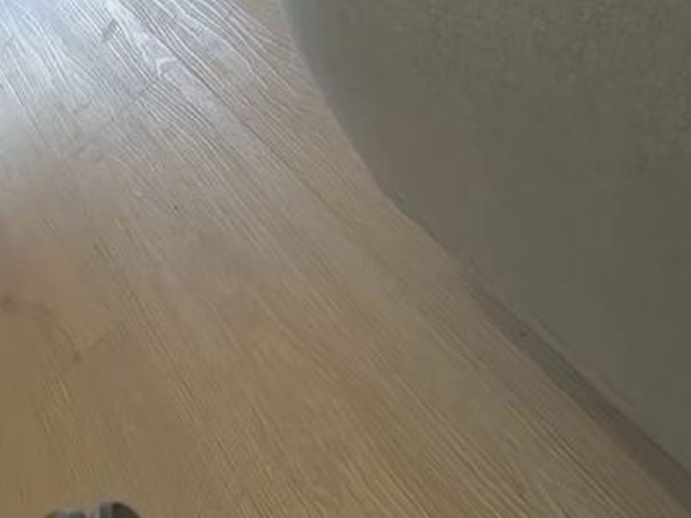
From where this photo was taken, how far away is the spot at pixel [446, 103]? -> Maybe 0.343 meters.
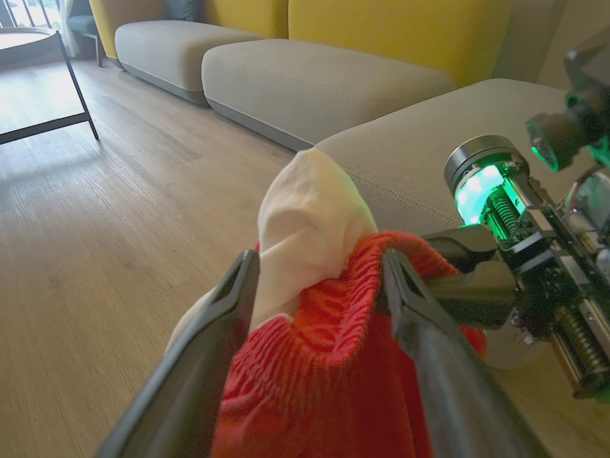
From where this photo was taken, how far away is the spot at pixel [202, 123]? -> Maybe 1.618 meters.
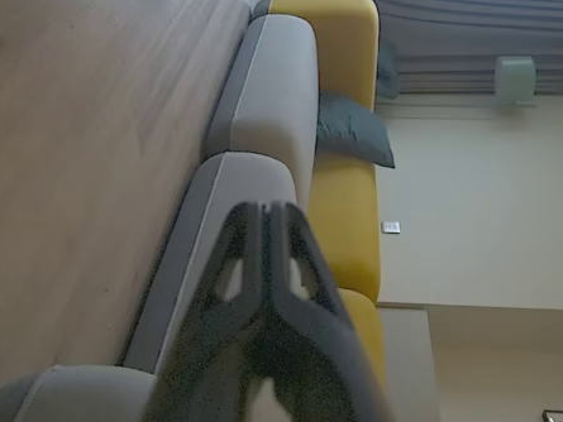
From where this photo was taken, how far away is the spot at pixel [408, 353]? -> Maybe 2.472 meters.
